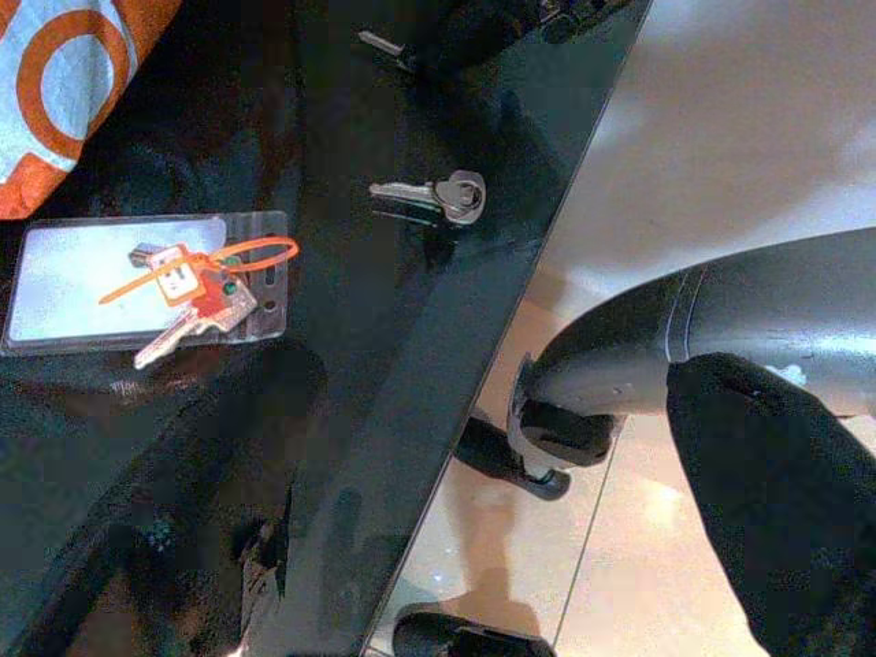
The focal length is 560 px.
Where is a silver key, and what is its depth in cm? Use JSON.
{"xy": [457, 197], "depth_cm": 26.0}
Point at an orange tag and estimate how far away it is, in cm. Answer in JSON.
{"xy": [181, 284], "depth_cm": 20.2}
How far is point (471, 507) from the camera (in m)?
0.85
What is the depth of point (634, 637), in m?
0.82
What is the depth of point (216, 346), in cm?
22.5
